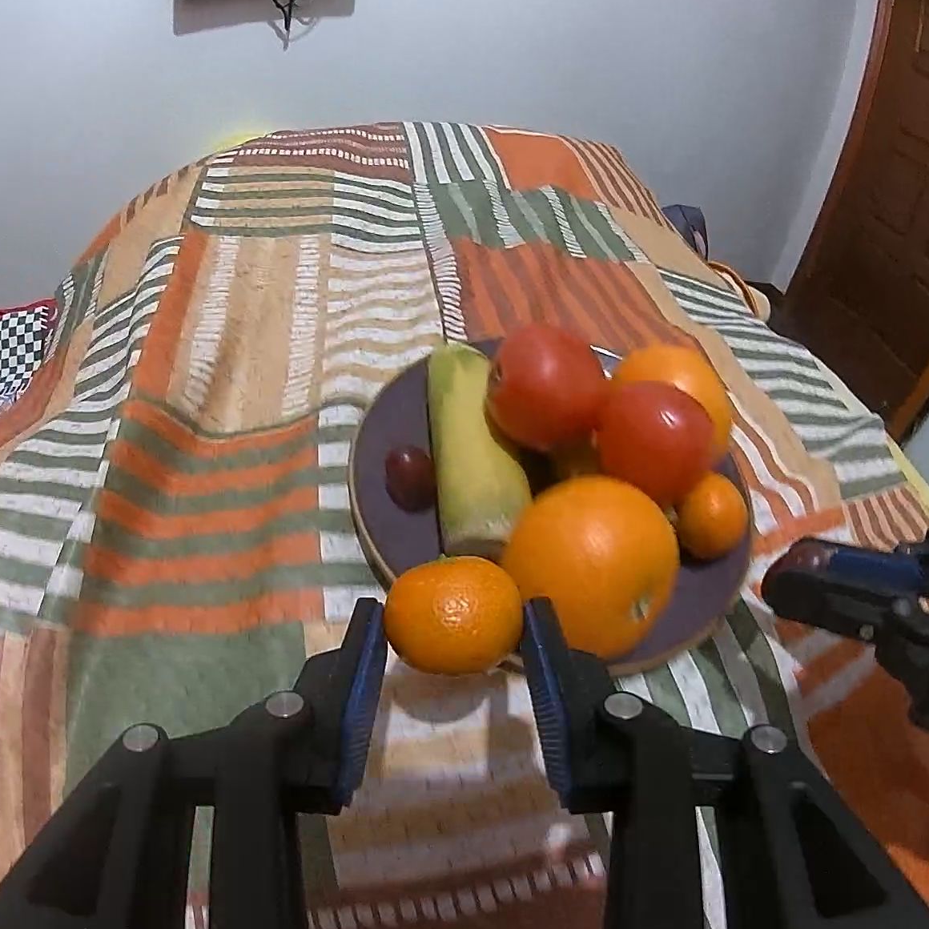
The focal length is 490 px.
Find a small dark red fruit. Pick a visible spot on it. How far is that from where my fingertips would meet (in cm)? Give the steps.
Where the fingertips would meet: pixel (456, 615), depth ≈ 13.1 cm
Small dark red fruit: pixel (408, 467), depth ≈ 20.3 cm
Ahead = object depth - fingertip depth = 20.3 - 13.1 = 7.2 cm
Right of the fingertips ≈ -2.0 cm
Down from the fingertips ≈ -4.3 cm
Total distance = √(ahead² + right² + down²) = √(7.2² + (-2.0)² + (-4.3)²) = 8.6 cm
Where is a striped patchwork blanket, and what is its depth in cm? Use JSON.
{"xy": [133, 543], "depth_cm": 18.6}
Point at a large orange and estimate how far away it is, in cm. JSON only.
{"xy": [596, 546], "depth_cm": 14.2}
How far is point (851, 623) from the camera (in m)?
0.11
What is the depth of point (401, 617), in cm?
11.0
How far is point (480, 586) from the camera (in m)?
0.11
